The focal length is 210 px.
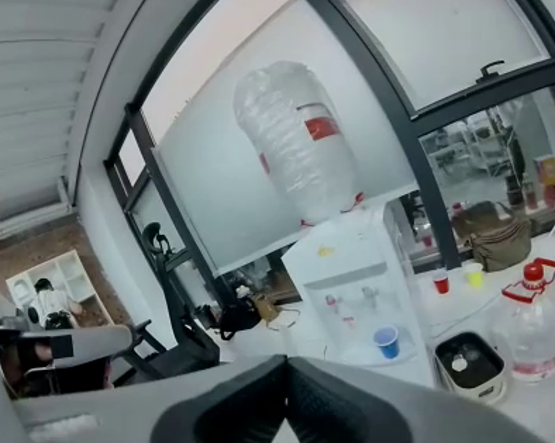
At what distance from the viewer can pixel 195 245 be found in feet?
5.791

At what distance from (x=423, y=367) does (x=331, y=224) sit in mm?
516

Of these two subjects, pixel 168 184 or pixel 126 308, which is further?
pixel 126 308

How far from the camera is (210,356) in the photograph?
3.196 ft

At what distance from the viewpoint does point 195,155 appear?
1557mm

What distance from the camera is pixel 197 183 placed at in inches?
63.75

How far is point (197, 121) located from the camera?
57.61 inches

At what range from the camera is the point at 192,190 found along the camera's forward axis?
167.2 centimetres

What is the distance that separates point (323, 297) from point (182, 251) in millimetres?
1633

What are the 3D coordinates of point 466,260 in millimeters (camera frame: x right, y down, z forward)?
(886, 156, 783)

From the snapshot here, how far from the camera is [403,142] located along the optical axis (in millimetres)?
838

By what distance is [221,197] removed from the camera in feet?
4.998

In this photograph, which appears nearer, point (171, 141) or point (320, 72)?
point (320, 72)

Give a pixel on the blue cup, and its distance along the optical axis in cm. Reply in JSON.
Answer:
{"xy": [388, 343], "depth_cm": 46.5}

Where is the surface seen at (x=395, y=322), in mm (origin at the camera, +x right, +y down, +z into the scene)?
(331, 276, 505)

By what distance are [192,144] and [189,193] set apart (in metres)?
0.396

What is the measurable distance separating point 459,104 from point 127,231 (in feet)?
9.868

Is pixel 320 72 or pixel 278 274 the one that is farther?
pixel 278 274
